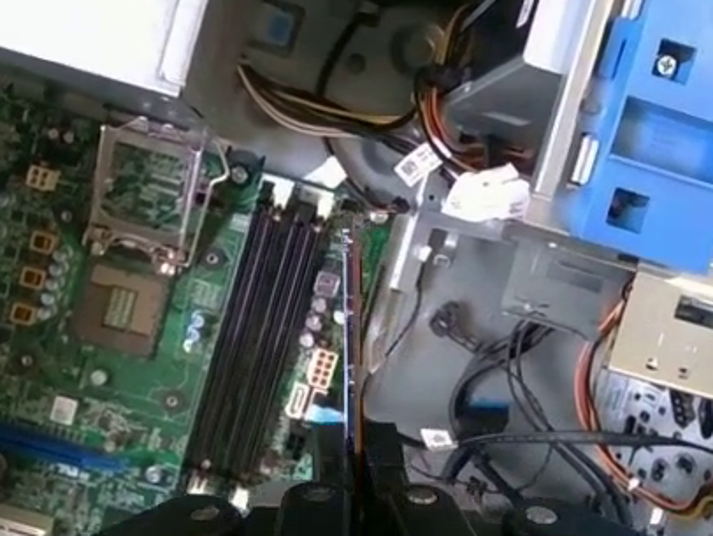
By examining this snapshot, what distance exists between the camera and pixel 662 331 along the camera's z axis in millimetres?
214

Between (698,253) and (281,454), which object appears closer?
(698,253)

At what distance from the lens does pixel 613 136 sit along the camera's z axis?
19.8 centimetres

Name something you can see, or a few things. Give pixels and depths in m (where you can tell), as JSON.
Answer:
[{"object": "blue drive bracket", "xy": [666, 123], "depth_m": 0.206}, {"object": "ram", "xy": [348, 334]}]

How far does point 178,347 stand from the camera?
34.5 centimetres

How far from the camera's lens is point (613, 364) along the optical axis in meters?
0.213

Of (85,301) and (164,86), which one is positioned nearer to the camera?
(164,86)

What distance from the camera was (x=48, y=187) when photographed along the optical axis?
0.322 metres

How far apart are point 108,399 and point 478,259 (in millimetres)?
204

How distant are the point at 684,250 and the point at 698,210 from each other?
12 millimetres

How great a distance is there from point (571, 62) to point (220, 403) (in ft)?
0.754

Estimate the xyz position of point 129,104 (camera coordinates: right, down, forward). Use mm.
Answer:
(-96, -69, 284)

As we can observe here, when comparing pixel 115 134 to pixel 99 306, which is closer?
pixel 115 134

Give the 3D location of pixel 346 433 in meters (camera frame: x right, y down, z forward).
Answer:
(-0.002, 0.037, 0.157)

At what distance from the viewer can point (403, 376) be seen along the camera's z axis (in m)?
0.375

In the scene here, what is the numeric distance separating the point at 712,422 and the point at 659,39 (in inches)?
7.46

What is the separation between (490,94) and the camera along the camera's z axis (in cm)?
25.4

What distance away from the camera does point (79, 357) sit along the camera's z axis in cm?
34.0
